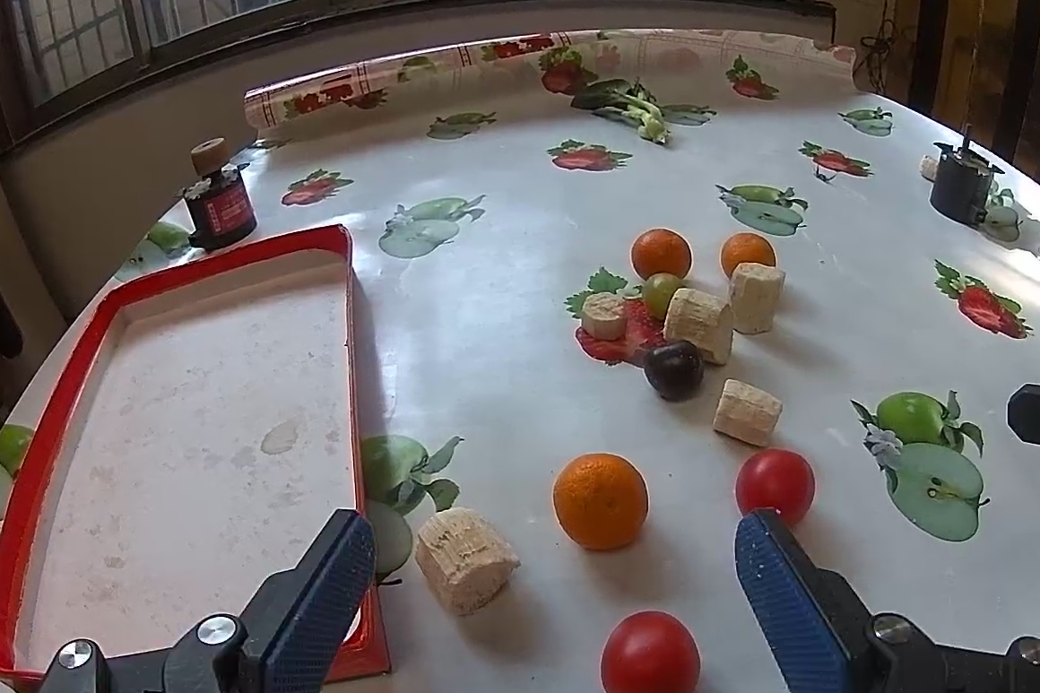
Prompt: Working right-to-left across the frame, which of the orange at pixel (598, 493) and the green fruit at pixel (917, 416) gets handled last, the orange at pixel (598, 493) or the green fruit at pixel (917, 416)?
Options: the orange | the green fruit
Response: the orange

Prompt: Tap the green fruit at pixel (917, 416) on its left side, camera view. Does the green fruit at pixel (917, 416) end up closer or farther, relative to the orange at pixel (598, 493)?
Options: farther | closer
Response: farther

